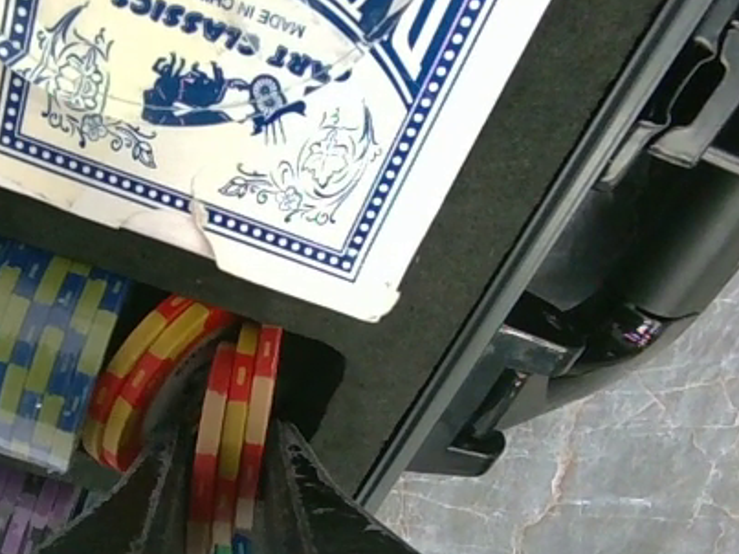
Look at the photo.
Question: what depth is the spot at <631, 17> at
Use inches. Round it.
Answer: 4

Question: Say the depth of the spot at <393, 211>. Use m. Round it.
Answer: 0.11

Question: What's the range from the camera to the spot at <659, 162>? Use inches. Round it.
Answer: 7

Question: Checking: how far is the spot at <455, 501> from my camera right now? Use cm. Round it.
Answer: 22

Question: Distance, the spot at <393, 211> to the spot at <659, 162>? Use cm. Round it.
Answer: 8

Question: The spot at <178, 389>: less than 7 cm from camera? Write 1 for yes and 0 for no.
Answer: 0

